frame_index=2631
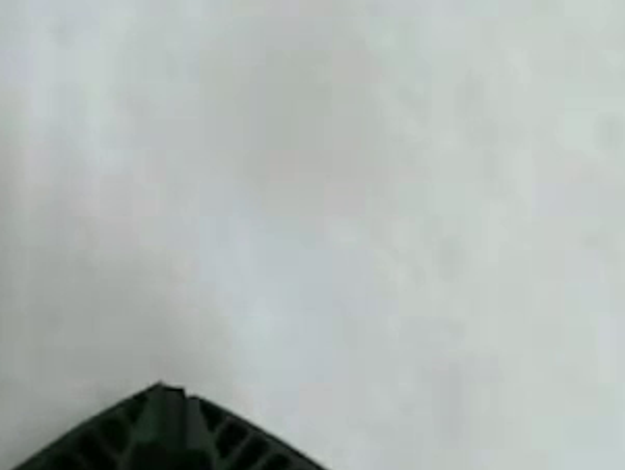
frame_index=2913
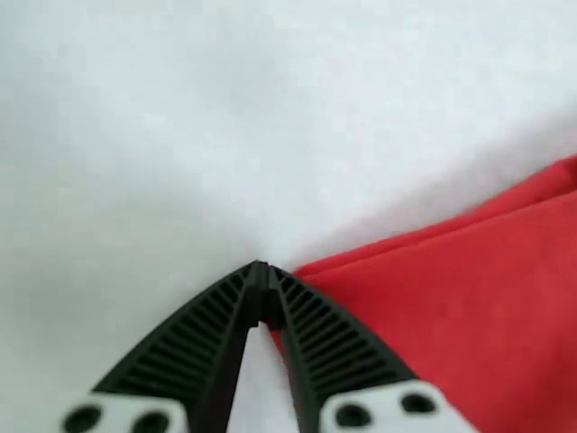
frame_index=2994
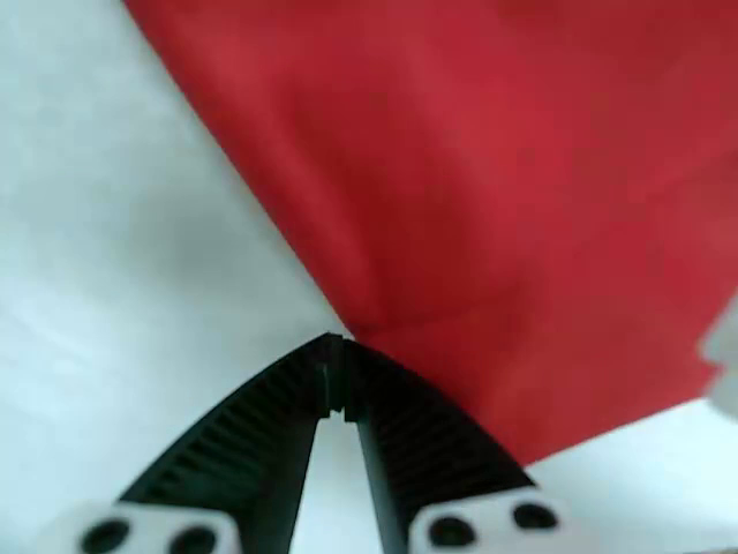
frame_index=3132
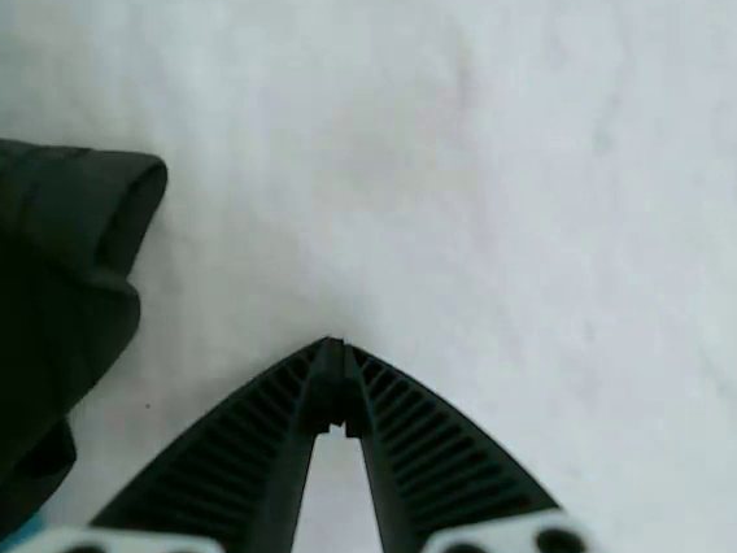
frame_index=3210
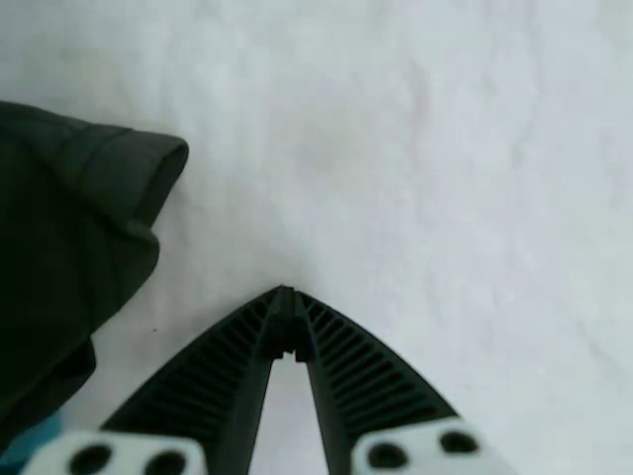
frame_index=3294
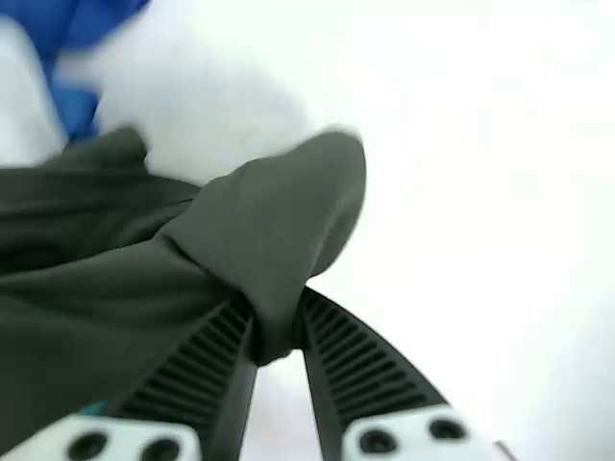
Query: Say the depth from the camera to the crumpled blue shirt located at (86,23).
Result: 177 mm
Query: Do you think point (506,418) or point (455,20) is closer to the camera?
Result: point (455,20)
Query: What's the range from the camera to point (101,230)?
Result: 182 mm
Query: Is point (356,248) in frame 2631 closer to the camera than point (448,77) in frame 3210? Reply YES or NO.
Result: NO
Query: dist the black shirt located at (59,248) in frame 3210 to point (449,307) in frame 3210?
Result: 94 mm
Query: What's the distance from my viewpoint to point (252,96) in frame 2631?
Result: 124 mm
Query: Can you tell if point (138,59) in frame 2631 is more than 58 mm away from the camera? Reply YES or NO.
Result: YES
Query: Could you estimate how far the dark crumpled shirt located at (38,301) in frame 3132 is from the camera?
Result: 97 mm
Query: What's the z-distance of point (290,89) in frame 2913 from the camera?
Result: 120 mm
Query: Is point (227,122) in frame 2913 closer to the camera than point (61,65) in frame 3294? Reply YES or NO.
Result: YES
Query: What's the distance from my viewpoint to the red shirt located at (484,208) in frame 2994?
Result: 121 mm
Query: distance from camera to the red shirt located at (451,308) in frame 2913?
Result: 138 mm
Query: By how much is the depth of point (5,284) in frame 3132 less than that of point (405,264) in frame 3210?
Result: 23 mm
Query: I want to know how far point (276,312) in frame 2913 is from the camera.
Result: 113 mm
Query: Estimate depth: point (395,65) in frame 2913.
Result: 120 mm
